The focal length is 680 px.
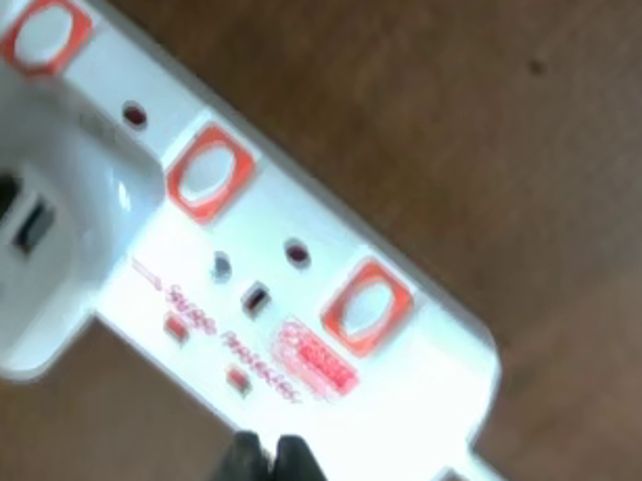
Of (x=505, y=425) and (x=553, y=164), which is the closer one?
(x=553, y=164)

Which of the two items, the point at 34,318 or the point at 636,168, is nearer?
the point at 34,318

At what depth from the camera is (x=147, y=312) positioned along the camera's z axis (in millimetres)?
184

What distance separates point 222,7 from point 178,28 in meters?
0.014

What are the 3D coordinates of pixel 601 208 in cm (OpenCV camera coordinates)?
(7.6, -0.9, 19.1)

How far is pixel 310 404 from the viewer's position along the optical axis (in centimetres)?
18.9

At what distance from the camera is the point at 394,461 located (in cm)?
19.3

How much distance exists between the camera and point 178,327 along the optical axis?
0.185m

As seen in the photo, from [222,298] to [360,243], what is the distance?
39mm

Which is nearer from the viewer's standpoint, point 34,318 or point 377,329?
point 34,318

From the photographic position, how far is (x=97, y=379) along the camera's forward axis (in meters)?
0.224

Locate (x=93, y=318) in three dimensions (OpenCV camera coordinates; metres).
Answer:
(-0.074, 0.026, 0.218)

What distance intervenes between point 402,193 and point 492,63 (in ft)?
0.139

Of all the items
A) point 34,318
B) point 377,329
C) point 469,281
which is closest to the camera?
point 34,318

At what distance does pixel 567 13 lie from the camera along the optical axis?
0.178m

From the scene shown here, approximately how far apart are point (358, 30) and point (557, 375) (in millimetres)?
116

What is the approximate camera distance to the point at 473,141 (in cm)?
18.9

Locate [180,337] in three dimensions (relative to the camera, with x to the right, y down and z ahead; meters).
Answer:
(-0.039, 0.027, 0.187)

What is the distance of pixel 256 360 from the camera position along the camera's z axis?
186mm

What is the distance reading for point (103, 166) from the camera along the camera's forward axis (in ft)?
0.470

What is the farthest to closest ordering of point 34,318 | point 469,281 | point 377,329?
point 469,281 > point 377,329 > point 34,318

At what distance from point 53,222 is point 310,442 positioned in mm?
95

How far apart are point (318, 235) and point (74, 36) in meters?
0.080
